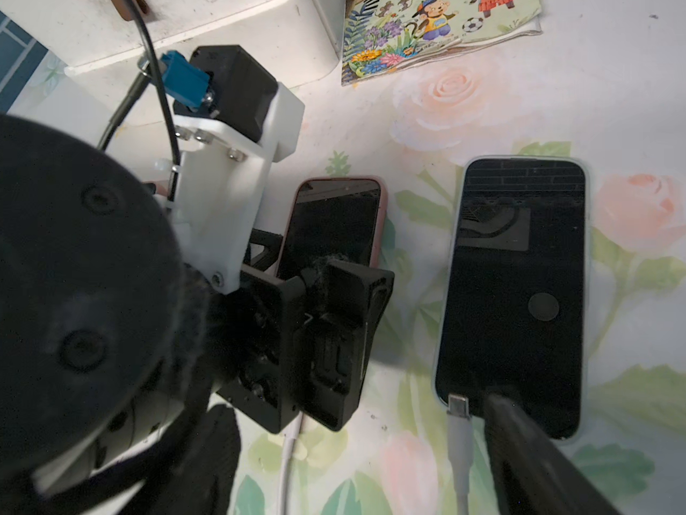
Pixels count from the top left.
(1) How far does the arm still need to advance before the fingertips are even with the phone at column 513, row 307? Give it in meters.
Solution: Around 0.097 m
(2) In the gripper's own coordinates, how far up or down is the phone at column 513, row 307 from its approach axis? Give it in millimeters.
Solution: 49 mm down
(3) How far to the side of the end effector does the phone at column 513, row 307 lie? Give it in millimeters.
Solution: 89 mm to the right
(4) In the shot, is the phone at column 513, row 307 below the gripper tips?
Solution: No
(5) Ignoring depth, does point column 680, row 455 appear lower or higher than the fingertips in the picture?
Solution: Lower
